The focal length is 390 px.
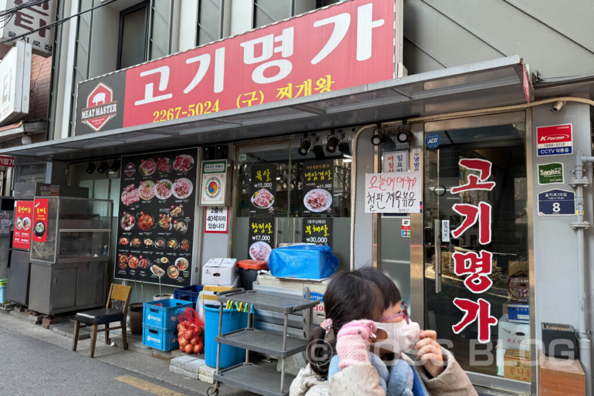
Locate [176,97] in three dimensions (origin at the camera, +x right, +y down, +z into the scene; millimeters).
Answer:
(-2214, -1846, 7242)

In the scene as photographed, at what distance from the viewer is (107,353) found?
255 inches

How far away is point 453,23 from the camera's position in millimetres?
5059

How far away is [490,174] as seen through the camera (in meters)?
4.96

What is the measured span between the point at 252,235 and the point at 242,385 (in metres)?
2.91

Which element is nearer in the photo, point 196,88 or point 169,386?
point 169,386

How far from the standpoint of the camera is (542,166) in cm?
452

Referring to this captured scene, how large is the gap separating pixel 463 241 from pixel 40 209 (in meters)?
8.42

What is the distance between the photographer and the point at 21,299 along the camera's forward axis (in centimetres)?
864

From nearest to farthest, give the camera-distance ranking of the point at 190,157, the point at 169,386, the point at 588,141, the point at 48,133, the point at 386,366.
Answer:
the point at 386,366
the point at 588,141
the point at 169,386
the point at 190,157
the point at 48,133

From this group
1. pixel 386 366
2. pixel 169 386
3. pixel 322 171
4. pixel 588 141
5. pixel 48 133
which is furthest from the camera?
pixel 48 133

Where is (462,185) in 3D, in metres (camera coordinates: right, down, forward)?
(2.16, -0.16, 5.14)

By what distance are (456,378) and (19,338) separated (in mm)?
8131

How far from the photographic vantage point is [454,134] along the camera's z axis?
17.1 ft

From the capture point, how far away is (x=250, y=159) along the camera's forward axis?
7.23m

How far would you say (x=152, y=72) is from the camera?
25.2 ft

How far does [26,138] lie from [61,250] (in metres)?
4.46

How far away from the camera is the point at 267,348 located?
4426 mm

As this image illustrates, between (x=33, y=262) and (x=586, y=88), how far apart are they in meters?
10.0

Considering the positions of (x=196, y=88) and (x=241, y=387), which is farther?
(x=196, y=88)

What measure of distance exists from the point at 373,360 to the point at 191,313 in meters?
5.36

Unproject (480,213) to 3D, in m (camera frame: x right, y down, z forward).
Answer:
(2.32, 0.20, 4.98)

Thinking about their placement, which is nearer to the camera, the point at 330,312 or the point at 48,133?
the point at 330,312
